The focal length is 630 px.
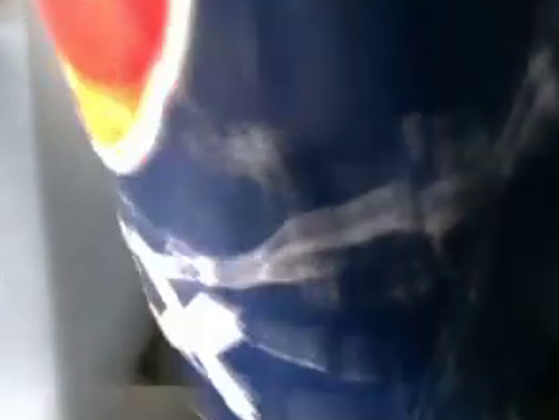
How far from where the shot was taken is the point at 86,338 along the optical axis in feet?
0.66

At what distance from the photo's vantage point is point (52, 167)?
24.8cm

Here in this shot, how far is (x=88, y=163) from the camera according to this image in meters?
0.25

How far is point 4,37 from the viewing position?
30.4 centimetres

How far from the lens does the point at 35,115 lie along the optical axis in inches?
10.55

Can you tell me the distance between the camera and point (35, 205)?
236 mm

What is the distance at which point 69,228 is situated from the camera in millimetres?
229

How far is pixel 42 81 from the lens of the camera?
0.28 meters
